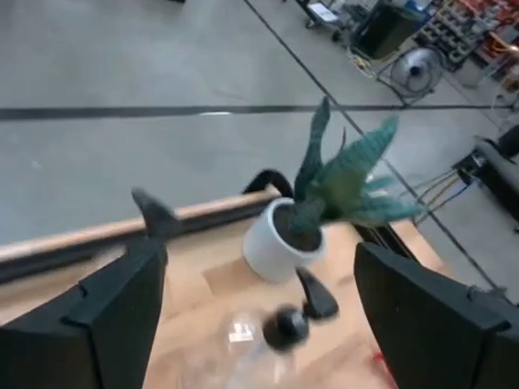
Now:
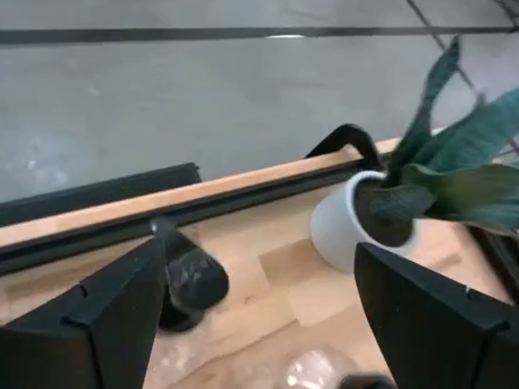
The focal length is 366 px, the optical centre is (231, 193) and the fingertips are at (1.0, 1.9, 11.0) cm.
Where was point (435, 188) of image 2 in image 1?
[324, 196]
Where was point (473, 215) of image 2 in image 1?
[354, 215]
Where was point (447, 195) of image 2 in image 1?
[333, 200]
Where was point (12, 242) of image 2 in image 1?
out of view
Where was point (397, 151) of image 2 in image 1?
[300, 176]
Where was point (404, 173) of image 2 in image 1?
[306, 192]
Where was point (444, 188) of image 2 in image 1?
[330, 195]
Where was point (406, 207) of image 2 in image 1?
[310, 216]
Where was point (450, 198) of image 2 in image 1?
[336, 203]
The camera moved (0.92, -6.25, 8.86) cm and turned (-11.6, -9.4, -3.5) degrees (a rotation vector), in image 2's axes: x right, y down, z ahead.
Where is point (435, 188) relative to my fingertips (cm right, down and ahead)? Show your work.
Same point in image 1: (324, 196)
Lens distortion: small
With the camera's turn undone = (324, 196) rotated by (11.6, 9.4, 3.5) degrees = (396, 127)
Shift in y = 127 − 188 = -61 px
Pixels from centre = 127 − 193 = -66 px
Depth = (focal length × move down − pixels from centre × move ahead) ÷ shift = (366 × (-6.25) − (-66) × 8.86) ÷ (-61) = (-2287.5 − (-584.76)) ÷ (-61) = -1702.74 ÷ (-61) = 27.9 cm
Right of the camera ≈ 15.7 cm
Down from the camera ≈ -0.4 cm
From the fingertips = (right, down, depth) − fingertips = (15.7, -0.4, 27.9) − (1.0, 1.9, 11.0) = (14.7, -2.3, 16.9) cm
Is that point where the fingertips would close? no
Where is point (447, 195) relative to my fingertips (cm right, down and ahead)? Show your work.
Same point in image 1: (333, 200)
Lens distortion: small
With the camera's turn undone = (333, 200) rotated by (11.6, 9.4, 3.5) degrees = (406, 132)
Shift in y = 132 − 195 = -63 px
Pixels from centre = 132 − 193 = -61 px
Depth = (focal length × move down − pixels from centre × move ahead) ÷ shift = (366 × (-6.25) − (-61) × 8.86) ÷ (-63) = (-2287.5 − (-540.46)) ÷ (-63) = -1747.04 ÷ (-63) = 27.7 cm
Right of the camera ≈ 16.5 cm
Down from the camera ≈ 0.1 cm
From the fingertips = (right, down, depth) − fingertips = (16.5, 0.1, 27.7) − (1.0, 1.9, 11.0) = (15.5, -1.8, 16.7) cm
Is that point where the fingertips would close? no
